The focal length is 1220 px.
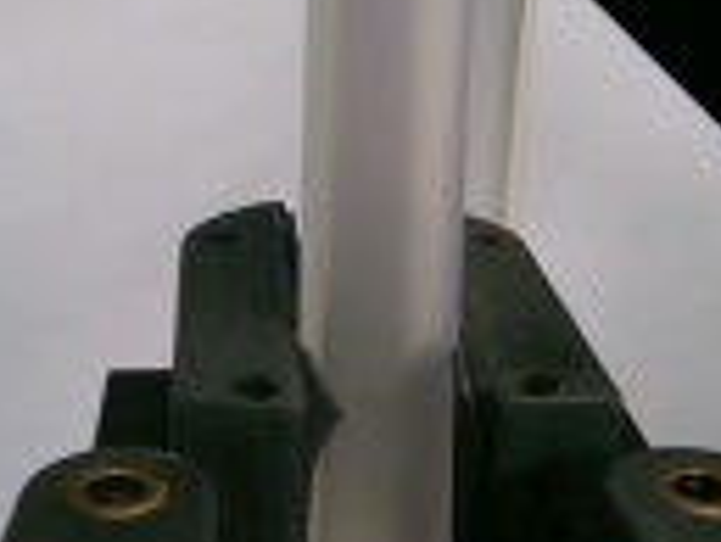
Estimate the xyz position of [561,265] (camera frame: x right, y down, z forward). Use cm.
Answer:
(6.8, -0.2, 42.5)

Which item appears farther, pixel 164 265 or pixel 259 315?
pixel 164 265

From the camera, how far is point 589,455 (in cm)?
8.4

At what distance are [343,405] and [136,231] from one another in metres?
0.241

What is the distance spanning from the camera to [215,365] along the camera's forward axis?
86 millimetres

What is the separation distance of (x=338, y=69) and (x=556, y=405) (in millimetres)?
27

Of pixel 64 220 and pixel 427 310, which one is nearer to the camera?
pixel 427 310

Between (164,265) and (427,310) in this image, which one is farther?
(164,265)

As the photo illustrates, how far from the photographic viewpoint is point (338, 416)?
88mm

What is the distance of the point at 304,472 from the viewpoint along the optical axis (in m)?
0.084

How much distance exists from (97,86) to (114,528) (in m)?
0.286

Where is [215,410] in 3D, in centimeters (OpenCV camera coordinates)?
(-1.0, 0.9, 8.1)

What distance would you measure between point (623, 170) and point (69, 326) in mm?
265

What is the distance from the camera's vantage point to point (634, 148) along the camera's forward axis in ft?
1.646

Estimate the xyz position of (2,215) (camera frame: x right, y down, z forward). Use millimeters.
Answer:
(-89, -14, 297)

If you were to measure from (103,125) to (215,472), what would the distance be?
10.48 inches

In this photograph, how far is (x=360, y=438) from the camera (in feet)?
0.288

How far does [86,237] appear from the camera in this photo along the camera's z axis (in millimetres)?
309

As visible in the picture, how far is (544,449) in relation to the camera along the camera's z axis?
3.30 inches

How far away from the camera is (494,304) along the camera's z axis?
98mm
